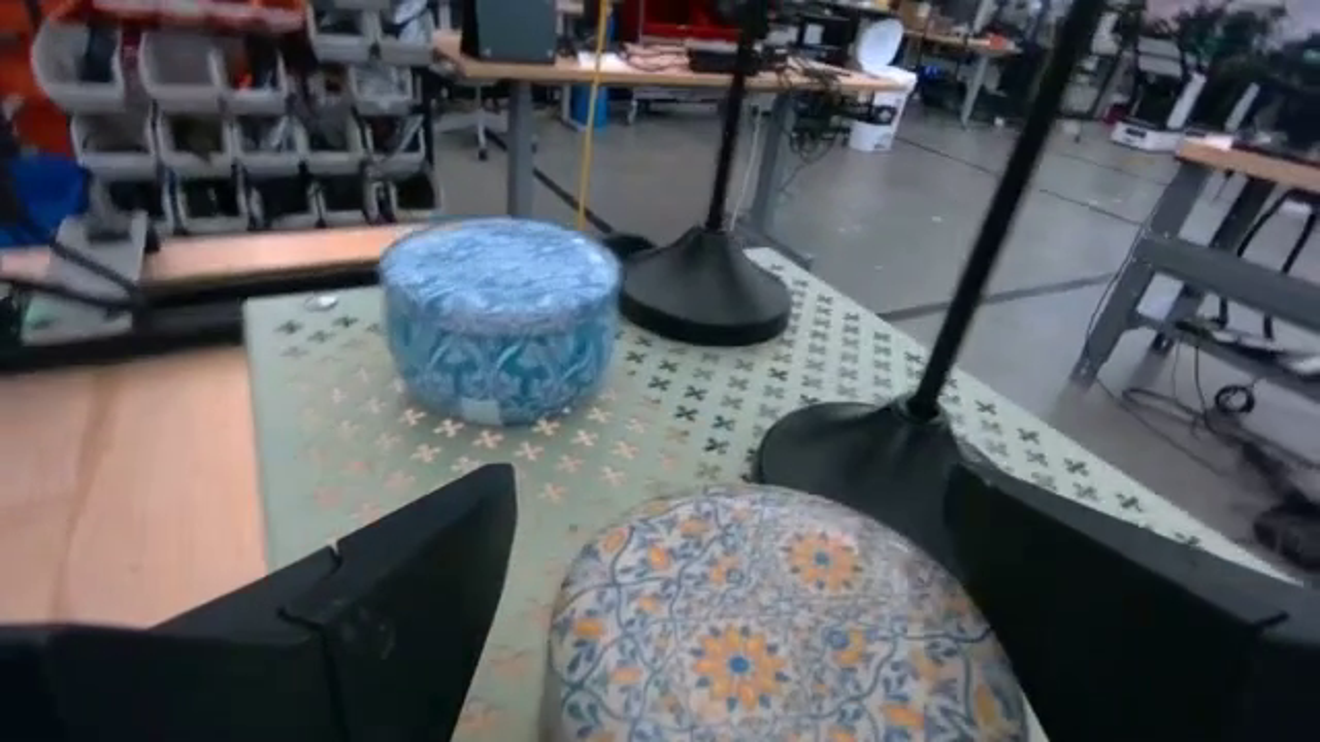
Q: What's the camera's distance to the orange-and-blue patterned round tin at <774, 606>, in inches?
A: 3.4 in
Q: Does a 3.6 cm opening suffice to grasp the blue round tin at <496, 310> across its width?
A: no
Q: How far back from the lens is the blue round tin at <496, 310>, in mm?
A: 156 mm
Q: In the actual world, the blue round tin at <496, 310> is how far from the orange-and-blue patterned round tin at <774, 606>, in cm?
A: 10.0 cm
